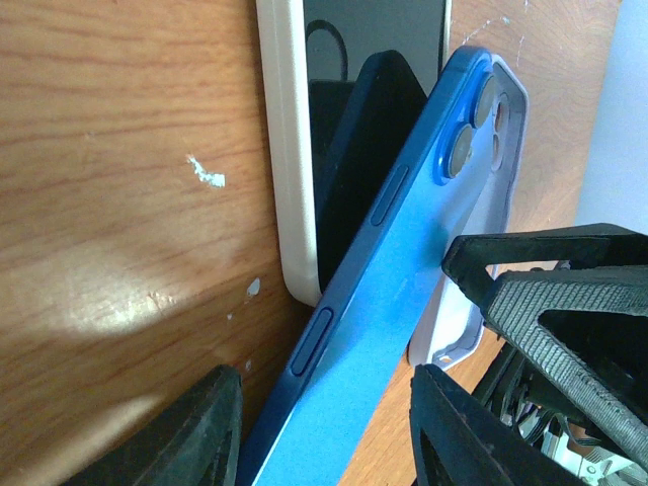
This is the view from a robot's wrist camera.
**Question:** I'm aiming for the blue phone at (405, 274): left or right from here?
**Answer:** It's right for the blue phone at (405, 274).

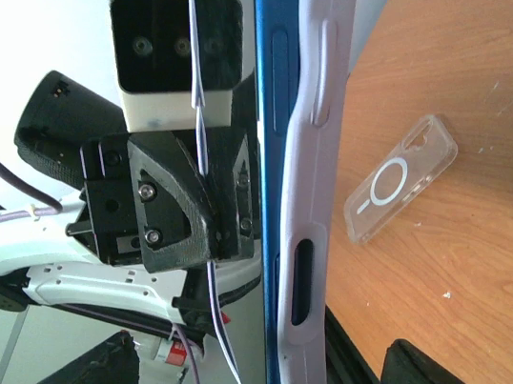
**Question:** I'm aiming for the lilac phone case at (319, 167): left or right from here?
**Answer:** It's right for the lilac phone case at (319, 167).

